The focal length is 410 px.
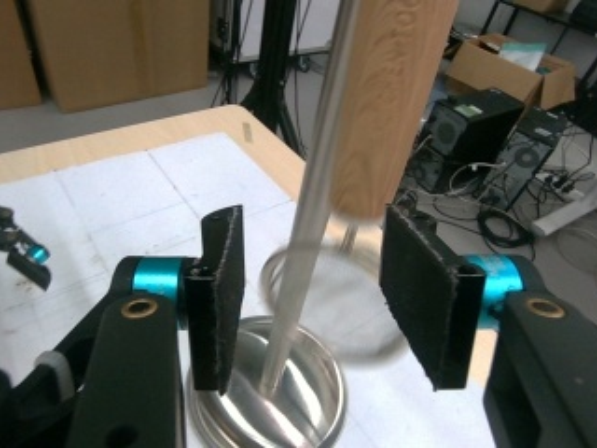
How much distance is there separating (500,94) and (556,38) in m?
1.46

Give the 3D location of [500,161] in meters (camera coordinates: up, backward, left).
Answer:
(0.249, -1.661, -0.801)

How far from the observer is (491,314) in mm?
79

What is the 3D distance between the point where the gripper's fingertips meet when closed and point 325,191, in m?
0.09

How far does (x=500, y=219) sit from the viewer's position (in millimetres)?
1742

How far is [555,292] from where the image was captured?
4.938 feet

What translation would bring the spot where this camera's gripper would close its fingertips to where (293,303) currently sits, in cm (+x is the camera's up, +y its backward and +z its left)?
(-4.7, -16.3, 0.5)

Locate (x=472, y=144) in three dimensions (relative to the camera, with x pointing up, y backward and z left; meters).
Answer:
(0.316, -1.662, -0.693)

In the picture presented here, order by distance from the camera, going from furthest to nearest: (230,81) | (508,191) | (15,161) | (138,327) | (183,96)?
1. (183,96)
2. (508,191)
3. (230,81)
4. (15,161)
5. (138,327)

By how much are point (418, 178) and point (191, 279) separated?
183.8 cm

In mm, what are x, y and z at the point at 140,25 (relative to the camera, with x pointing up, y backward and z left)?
(857, -1696, 679)

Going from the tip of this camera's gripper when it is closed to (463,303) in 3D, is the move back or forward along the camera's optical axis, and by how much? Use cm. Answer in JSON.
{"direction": "back", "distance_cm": 3.7}

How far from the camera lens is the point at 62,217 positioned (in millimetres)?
474

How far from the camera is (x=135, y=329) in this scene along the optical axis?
0.199ft

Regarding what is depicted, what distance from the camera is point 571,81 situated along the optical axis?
247.2 centimetres

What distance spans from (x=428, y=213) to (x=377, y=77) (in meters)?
1.60

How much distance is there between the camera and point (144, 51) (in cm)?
178.1

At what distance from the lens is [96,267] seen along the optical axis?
43.0 cm

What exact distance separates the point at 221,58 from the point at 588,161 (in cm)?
207.2

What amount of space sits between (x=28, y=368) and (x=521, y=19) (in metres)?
3.50

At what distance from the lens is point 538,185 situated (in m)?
1.97

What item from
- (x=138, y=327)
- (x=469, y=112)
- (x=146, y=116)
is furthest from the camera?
(x=146, y=116)

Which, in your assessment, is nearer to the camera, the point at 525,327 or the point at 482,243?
the point at 525,327

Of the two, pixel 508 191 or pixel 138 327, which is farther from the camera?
pixel 508 191

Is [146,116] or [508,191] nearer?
[508,191]

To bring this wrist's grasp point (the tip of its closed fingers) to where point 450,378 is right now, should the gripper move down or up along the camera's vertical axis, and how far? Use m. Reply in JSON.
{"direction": "down", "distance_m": 0.024}
